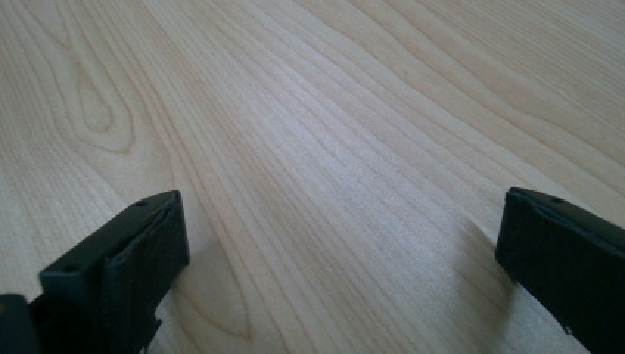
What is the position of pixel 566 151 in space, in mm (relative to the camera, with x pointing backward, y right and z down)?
(-112, 90, -9)

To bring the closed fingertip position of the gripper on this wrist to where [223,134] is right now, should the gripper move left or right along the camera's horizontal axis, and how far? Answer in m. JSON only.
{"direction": "left", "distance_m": 0.041}

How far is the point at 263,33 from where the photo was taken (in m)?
0.140

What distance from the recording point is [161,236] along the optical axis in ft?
0.227

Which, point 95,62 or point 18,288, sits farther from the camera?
point 95,62

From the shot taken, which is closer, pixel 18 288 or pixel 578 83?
pixel 18 288

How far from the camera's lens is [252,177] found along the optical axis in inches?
4.24

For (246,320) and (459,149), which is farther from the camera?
(459,149)

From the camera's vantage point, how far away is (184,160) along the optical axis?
4.36 inches

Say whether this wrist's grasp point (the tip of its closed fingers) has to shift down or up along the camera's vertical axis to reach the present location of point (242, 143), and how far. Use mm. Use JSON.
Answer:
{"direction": "up", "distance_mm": 18}

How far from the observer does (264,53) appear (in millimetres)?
134

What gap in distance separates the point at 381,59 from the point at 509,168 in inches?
2.54

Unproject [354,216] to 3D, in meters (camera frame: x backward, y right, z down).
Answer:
(-0.101, 0.013, 0.012)

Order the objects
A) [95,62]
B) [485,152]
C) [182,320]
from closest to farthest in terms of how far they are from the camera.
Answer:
1. [182,320]
2. [485,152]
3. [95,62]

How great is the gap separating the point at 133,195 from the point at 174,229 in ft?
0.130

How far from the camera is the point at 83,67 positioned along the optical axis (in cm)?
13.1

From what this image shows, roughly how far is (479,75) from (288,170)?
0.287 feet

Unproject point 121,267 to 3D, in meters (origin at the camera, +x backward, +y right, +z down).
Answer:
(-0.055, -0.033, 0.016)

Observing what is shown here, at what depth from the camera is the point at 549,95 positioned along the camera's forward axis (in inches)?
4.89

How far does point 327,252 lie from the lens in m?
0.096

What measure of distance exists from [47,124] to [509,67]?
0.181m

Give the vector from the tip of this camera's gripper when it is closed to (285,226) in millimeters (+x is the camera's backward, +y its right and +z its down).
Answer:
(12, -17, 9)

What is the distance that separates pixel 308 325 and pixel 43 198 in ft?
0.312

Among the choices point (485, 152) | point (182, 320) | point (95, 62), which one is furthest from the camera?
point (95, 62)

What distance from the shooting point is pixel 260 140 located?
114 mm

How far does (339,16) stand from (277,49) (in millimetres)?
34

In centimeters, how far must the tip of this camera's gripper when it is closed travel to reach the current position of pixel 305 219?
1.7
